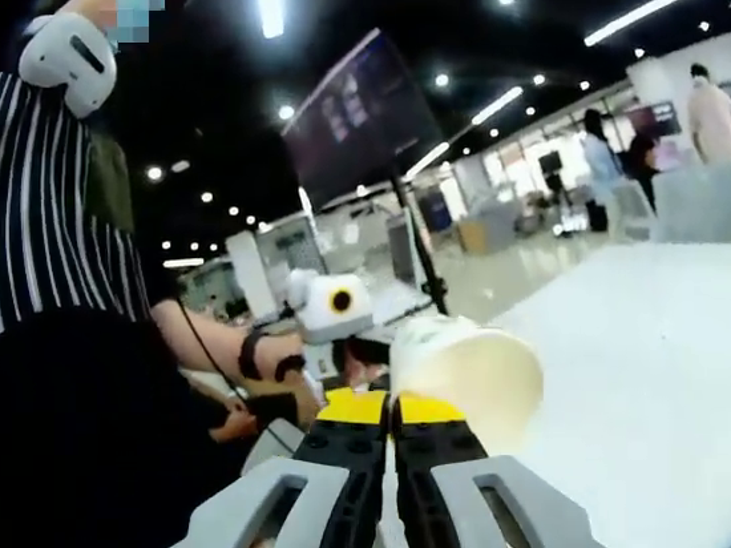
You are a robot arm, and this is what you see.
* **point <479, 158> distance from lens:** 4.73 meters
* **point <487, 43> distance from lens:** 2.26 meters
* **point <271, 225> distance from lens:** 6.08 meters
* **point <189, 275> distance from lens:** 5.51 meters
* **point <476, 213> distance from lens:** 4.82 meters
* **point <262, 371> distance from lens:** 0.33 meters
